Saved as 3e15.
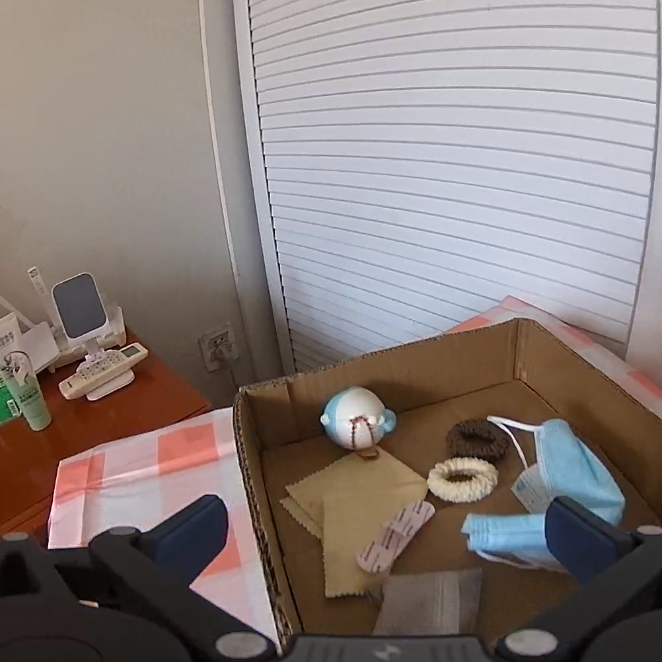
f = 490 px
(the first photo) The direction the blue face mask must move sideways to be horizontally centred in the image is left.
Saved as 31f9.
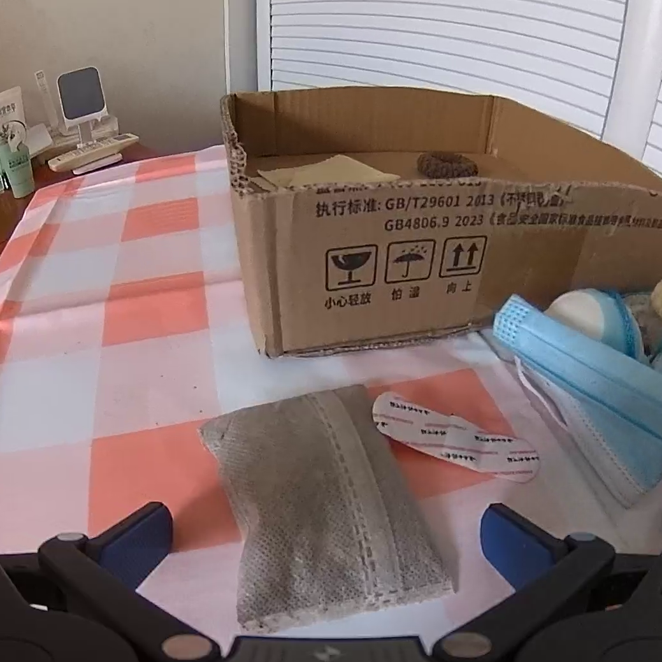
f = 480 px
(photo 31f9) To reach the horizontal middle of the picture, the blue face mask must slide left.
